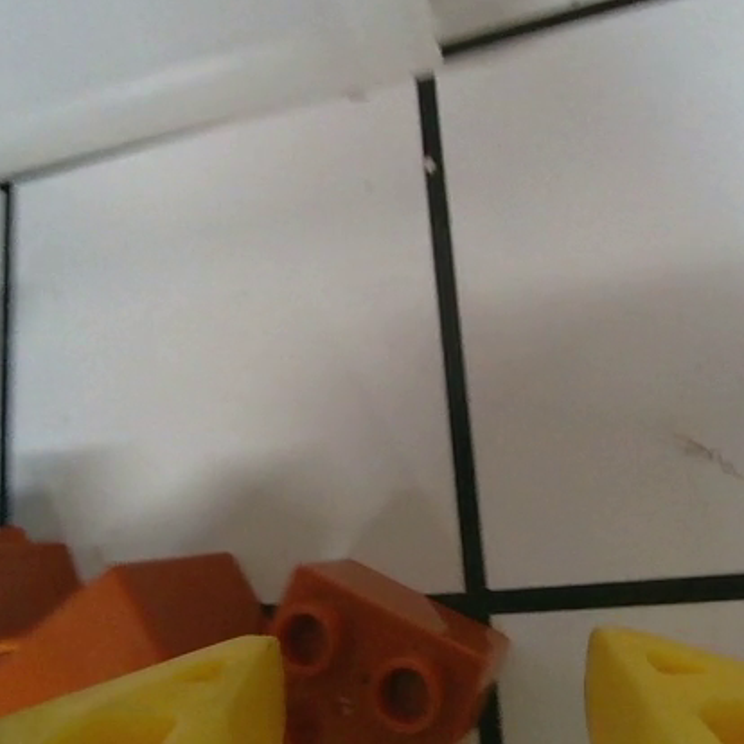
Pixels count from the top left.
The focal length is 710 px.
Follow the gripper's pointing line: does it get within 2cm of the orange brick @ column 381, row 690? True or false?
True

